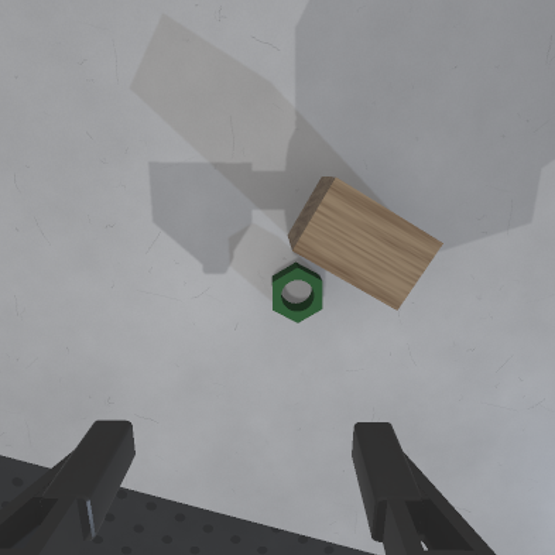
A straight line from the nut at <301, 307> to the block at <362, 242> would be 5.8 cm long.
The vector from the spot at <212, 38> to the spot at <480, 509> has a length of 31.5 cm.
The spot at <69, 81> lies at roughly 18.8 cm from the camera.
